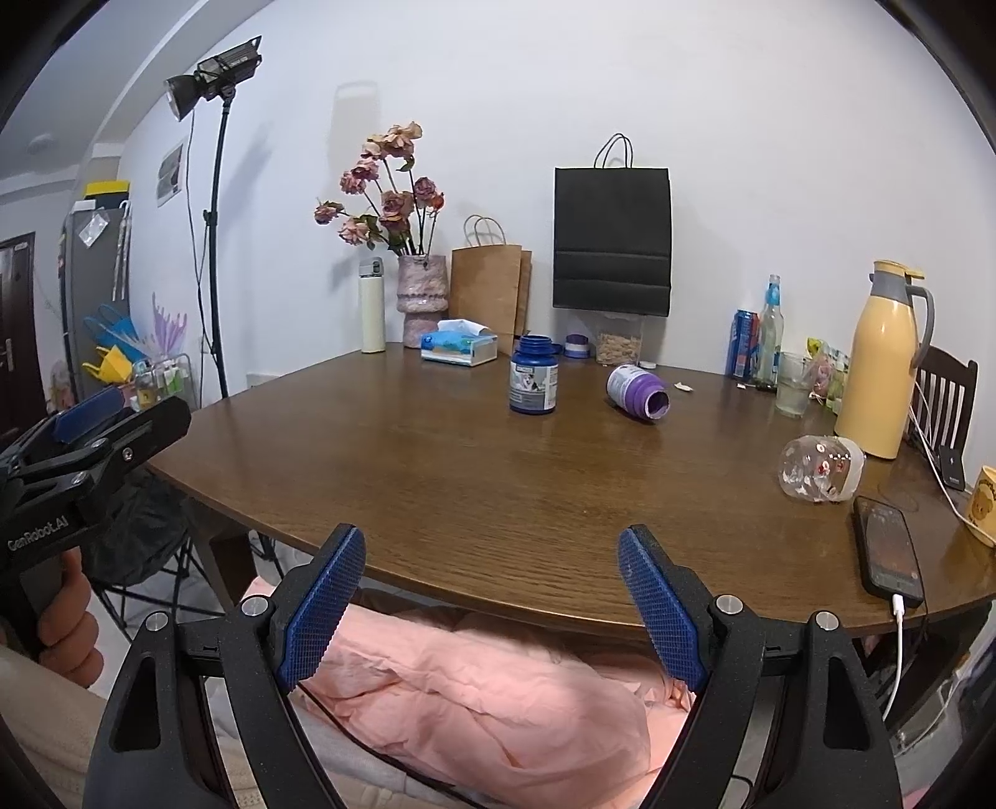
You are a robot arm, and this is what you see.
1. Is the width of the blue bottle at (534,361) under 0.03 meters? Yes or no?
No
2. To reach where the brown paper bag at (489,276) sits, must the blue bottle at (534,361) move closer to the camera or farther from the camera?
Farther
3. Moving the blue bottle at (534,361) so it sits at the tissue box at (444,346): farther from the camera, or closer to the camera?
Farther
